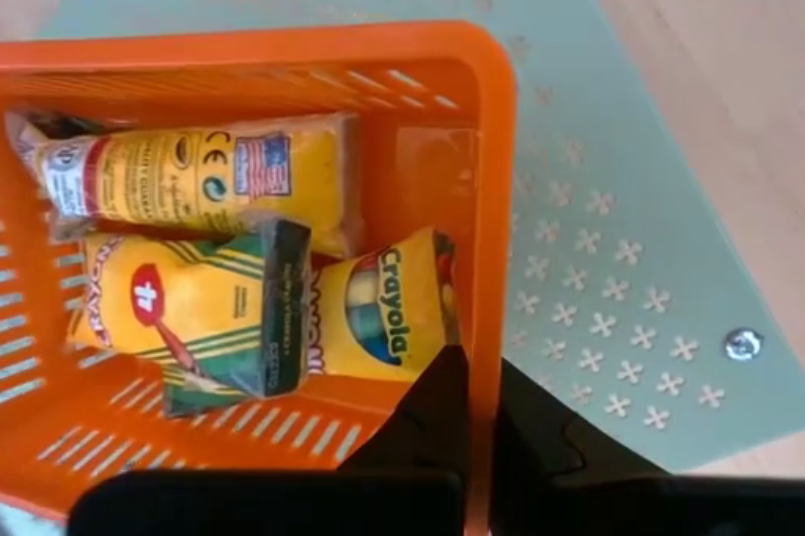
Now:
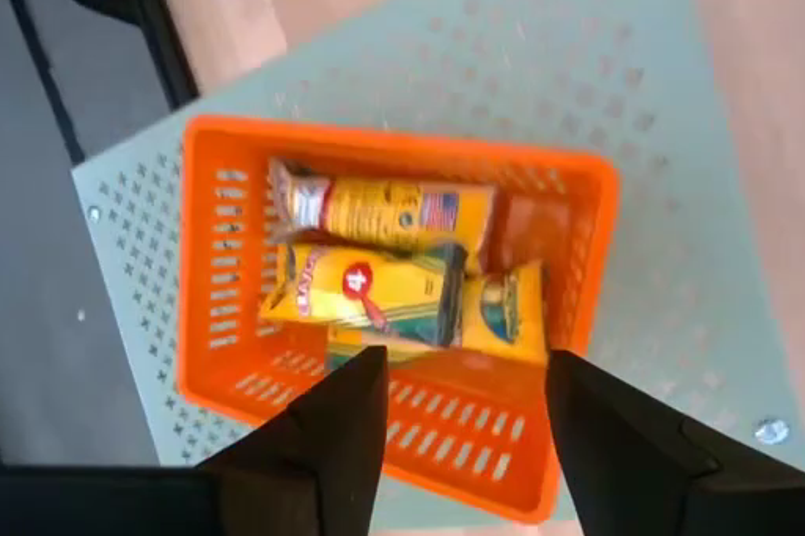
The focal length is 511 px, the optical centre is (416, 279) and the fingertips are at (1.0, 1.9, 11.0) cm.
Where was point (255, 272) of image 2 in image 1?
[48, 285]
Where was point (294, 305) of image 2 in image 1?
[92, 332]
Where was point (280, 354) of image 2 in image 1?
[122, 388]
